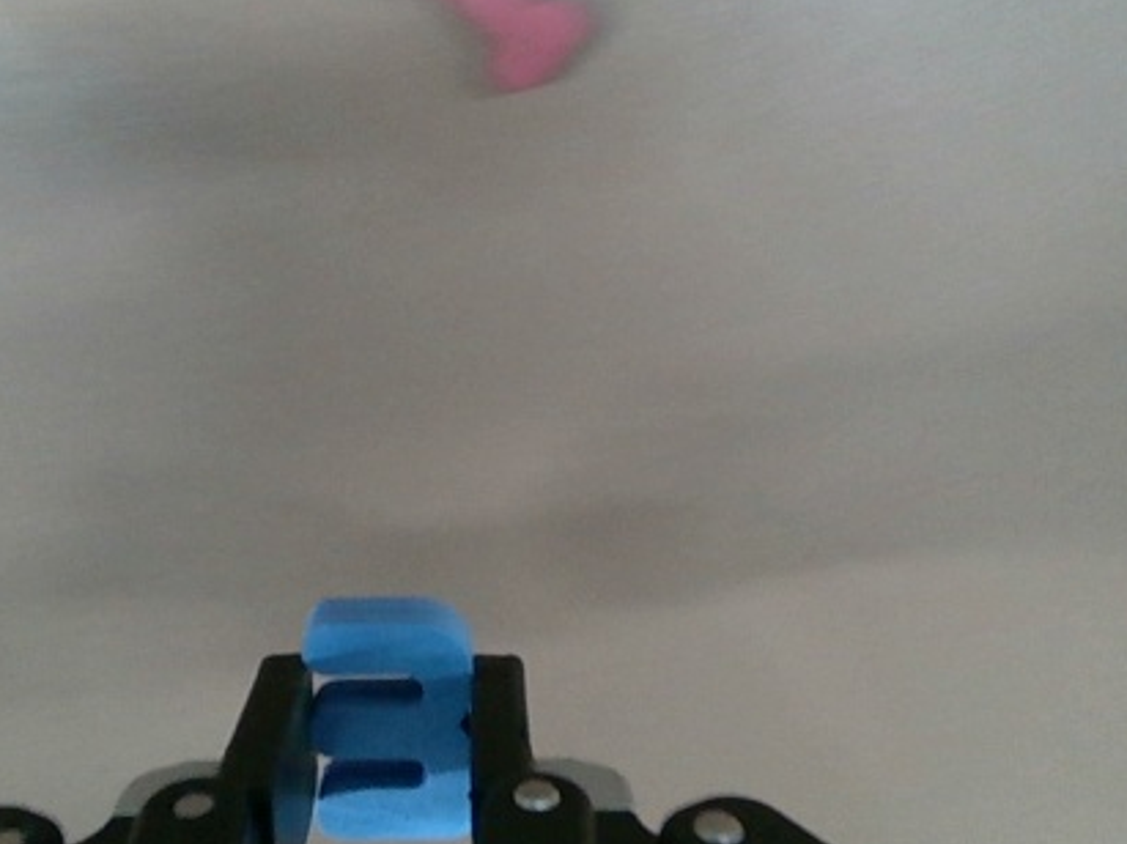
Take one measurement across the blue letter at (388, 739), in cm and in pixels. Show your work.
Real size ≈ 3.6 cm
Endpoints: (388, 598), (388, 839)
Size in pixels = 839 − 598 = 241 px
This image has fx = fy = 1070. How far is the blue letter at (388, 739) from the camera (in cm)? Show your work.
Depth = focal length × real size ÷ size in pixels = 1070 × 3.6 ÷ 241 = 16.0 cm
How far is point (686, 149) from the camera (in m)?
0.177
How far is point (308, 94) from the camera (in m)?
0.178
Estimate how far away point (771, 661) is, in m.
0.204
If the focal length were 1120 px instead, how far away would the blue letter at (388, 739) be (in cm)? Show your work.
Depth = focal length × real size ÷ size in pixels = 1120 × 3.6 ÷ 241 = 16.7 cm
